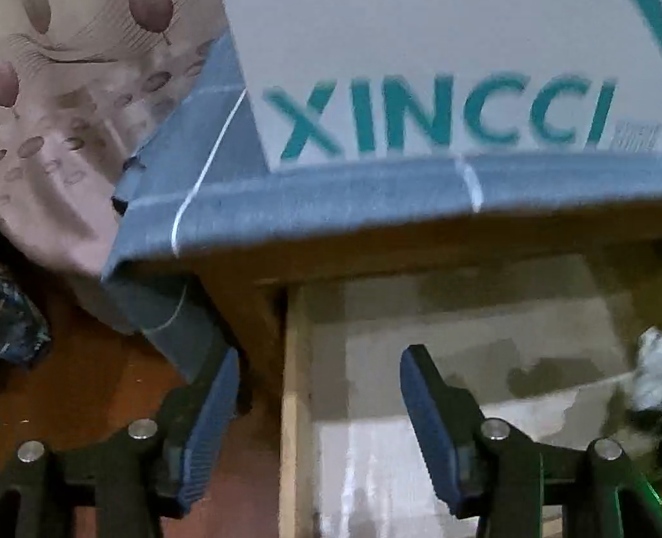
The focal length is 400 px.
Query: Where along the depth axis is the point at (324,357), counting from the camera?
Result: 36.5cm.
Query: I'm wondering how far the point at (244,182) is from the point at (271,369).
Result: 20.9cm.
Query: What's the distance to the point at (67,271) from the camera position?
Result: 53.0cm.
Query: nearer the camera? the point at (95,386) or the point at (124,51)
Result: The point at (124,51).
